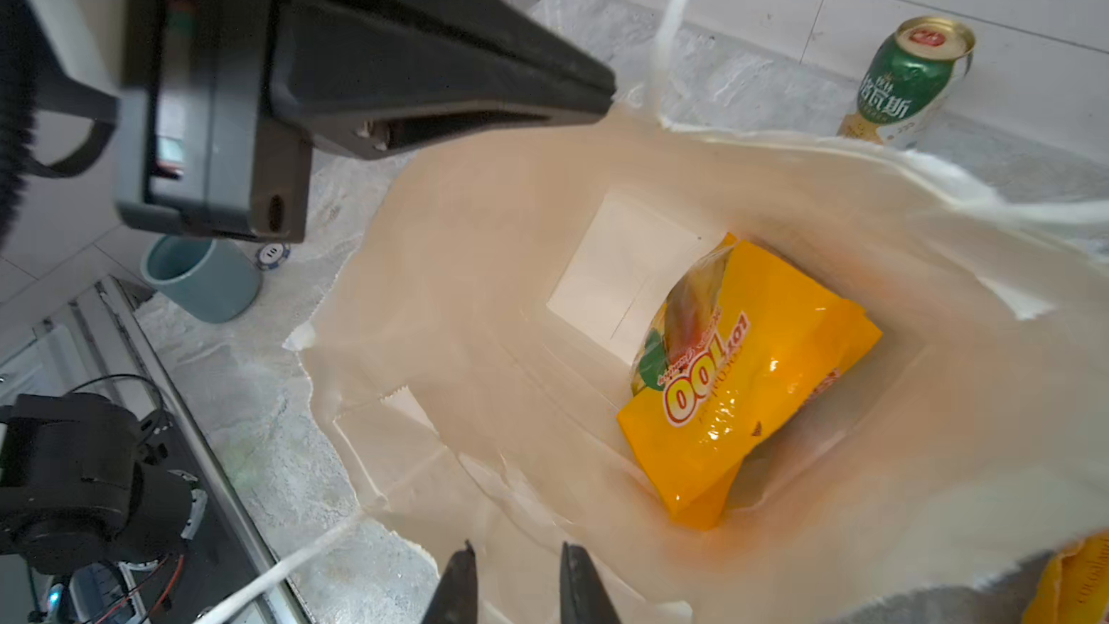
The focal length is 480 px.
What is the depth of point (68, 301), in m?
0.55
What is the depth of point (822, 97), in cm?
52.7
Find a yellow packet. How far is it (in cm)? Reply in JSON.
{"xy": [752, 339], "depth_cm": 23.6}
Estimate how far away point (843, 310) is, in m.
0.21
